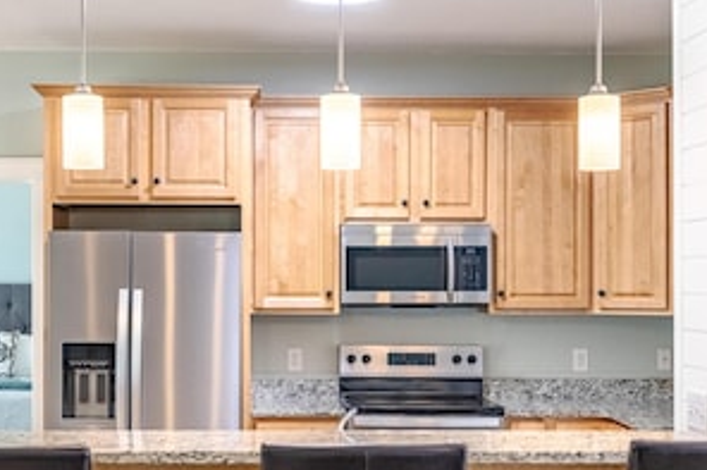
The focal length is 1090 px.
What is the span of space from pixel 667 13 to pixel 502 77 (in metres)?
0.90

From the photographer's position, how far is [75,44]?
4989 mm

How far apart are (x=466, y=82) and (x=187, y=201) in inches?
58.5

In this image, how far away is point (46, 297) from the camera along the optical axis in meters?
4.44

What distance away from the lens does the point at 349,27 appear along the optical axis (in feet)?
15.4

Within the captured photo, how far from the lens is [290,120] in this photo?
4.84 meters

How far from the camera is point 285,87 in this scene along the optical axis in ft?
16.9

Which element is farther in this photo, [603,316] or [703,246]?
[603,316]

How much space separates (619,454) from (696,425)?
756mm

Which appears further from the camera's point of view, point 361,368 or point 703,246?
point 361,368

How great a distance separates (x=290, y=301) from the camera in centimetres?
482

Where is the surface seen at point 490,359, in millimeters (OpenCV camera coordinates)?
(654, 597, 5216)

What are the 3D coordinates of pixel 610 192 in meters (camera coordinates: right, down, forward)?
(1.12, -0.18, 4.86)

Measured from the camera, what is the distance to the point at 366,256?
4.81 metres

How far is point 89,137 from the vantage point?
260 cm

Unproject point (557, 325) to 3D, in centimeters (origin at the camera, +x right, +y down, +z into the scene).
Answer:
(97, 44, 522)

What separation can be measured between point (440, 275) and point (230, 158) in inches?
41.7

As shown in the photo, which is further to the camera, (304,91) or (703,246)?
(304,91)

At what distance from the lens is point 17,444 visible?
229 centimetres

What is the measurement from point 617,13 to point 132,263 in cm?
222

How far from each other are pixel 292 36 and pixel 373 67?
0.49 metres
